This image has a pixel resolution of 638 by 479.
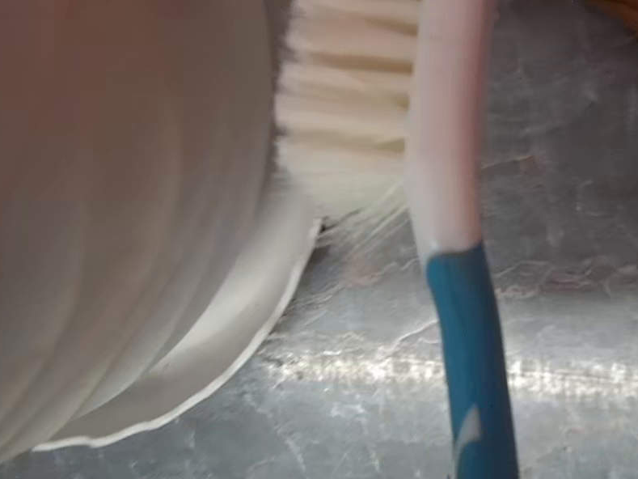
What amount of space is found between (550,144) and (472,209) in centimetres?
9.3

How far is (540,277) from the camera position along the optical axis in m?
0.16

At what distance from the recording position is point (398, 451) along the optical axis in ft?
0.62

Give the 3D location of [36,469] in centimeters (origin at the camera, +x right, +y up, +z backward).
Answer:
(-10.0, -8.1, -25.2)

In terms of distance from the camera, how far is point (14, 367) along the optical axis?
10.7 cm

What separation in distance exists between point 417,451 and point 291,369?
0.05m

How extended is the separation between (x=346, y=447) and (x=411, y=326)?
0.157 feet

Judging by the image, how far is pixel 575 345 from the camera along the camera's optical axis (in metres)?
0.16

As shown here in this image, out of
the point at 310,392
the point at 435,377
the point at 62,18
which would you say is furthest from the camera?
the point at 310,392

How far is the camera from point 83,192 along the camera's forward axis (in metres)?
0.10

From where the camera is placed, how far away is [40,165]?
0.10 metres

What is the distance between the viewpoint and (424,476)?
7.30 inches

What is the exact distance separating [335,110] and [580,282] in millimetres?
104

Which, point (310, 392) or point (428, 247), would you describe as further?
point (310, 392)

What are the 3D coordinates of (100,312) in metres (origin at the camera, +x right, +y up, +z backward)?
(-0.038, -0.012, -0.119)

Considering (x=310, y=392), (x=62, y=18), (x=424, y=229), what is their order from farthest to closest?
(x=310, y=392), (x=62, y=18), (x=424, y=229)

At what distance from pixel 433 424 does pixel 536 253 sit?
0.06m

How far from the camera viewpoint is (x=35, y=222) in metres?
0.10

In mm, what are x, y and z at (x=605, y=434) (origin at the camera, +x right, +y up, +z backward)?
(90, -58, -157)

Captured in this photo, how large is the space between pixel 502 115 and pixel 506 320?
6.0cm

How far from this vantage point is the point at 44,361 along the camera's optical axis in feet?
0.37

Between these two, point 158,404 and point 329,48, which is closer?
point 329,48
